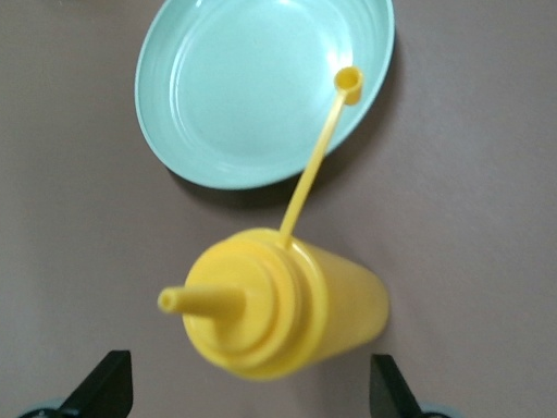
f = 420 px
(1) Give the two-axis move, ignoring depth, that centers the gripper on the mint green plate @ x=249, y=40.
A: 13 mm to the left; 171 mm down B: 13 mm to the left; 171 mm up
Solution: B
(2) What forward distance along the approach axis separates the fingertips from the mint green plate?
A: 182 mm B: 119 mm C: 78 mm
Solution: A
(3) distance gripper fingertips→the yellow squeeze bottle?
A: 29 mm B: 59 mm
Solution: B
